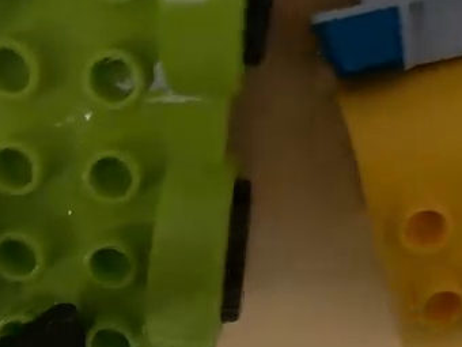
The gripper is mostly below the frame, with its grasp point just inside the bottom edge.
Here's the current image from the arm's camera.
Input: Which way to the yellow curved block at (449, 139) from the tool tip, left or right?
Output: Right.
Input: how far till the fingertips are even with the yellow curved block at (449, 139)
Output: ~10 millimeters.
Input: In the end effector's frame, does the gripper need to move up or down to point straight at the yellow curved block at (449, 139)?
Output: Up.
